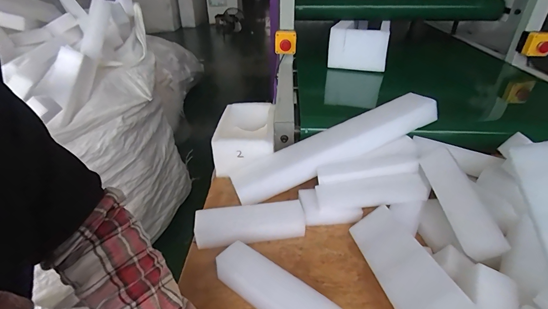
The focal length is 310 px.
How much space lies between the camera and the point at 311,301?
42.1 cm

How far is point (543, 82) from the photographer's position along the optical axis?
100.1 cm

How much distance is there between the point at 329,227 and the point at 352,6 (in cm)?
92.0

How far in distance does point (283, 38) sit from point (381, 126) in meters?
0.553

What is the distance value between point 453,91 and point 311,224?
1.284m

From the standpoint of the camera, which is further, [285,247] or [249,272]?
[285,247]

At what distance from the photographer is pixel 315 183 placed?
653mm

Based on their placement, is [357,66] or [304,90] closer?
[357,66]

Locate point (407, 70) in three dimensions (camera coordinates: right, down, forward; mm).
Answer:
(695, -437, 1600)

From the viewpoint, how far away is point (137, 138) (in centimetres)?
123.9

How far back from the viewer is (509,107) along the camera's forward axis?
1169mm

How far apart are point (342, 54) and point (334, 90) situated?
0.428ft

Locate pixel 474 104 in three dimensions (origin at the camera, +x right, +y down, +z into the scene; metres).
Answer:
(0.895, -0.222, 1.370)

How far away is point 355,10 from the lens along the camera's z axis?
118.2 cm

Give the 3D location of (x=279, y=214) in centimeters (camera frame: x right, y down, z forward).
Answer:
(1.1, 11.3, 58.0)

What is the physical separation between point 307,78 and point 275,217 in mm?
747

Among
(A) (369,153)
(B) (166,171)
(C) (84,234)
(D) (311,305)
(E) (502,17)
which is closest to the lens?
(C) (84,234)

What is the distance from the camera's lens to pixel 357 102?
43.50 inches

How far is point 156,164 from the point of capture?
1384 mm

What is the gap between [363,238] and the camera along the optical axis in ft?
1.714

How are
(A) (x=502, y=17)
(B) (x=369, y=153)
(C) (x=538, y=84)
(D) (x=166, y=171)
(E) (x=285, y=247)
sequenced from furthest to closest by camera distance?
(D) (x=166, y=171), (A) (x=502, y=17), (C) (x=538, y=84), (B) (x=369, y=153), (E) (x=285, y=247)

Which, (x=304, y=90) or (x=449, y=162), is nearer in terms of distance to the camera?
(x=449, y=162)

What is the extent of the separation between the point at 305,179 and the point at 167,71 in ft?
7.257
